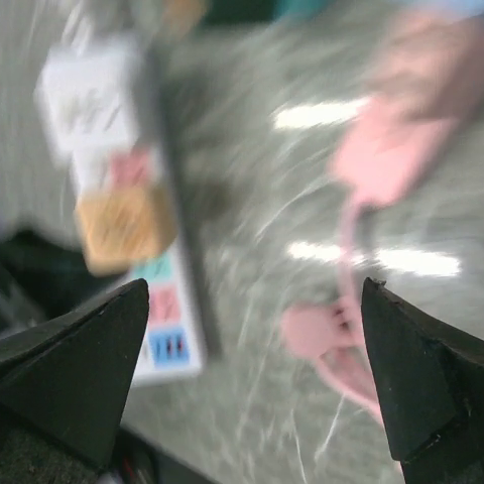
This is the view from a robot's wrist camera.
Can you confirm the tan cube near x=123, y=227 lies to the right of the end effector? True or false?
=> False.
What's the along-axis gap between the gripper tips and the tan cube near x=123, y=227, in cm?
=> Roughly 10.8 cm.
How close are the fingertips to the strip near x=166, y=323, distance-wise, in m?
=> approx 0.232 m
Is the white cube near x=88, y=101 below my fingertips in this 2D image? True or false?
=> False.
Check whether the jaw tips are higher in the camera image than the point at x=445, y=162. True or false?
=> False.
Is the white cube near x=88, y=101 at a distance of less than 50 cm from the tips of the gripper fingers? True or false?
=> True.
